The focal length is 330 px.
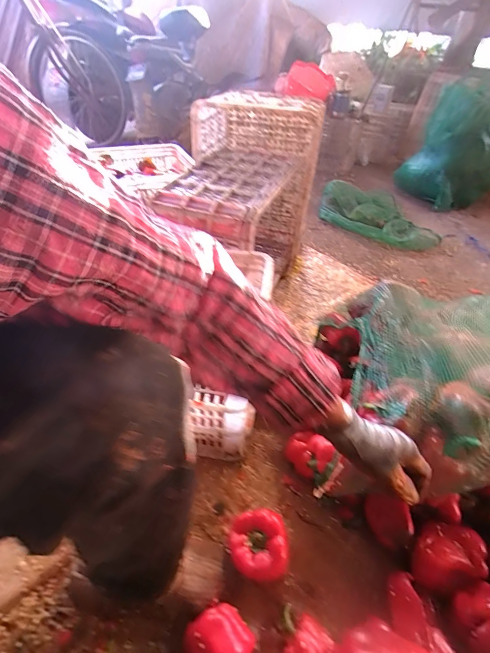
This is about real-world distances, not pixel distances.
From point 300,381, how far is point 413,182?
223.1cm

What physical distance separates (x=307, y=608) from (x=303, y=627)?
6.8 cm

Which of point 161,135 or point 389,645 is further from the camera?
point 161,135

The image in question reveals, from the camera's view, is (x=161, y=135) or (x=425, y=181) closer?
(x=161, y=135)

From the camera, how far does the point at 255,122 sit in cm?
117.1

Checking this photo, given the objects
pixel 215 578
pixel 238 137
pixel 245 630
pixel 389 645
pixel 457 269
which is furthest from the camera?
pixel 457 269

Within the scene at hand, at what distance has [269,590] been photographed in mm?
530

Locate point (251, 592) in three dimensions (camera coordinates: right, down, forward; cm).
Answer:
(1.0, 42.7, 52.9)

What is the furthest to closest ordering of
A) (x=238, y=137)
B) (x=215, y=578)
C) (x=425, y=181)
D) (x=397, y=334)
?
(x=425, y=181) → (x=238, y=137) → (x=397, y=334) → (x=215, y=578)

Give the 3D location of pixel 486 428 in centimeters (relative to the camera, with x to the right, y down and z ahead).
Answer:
(36.0, 15.2, 49.2)

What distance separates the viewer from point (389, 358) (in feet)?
1.96

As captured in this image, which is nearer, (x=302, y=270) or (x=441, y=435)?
(x=441, y=435)

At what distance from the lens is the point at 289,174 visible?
3.222ft

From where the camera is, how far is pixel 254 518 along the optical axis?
545 millimetres

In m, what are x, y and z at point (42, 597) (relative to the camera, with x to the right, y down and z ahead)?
(-0.314, 0.420, 0.510)

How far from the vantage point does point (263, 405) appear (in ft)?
1.26

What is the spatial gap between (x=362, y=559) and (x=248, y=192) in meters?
0.84

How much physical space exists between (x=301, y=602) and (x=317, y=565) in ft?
0.20

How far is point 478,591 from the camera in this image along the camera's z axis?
50.7 centimetres

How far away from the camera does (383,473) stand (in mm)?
378

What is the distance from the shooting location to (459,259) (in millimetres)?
1472

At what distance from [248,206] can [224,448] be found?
548 millimetres

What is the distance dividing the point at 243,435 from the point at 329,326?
348mm
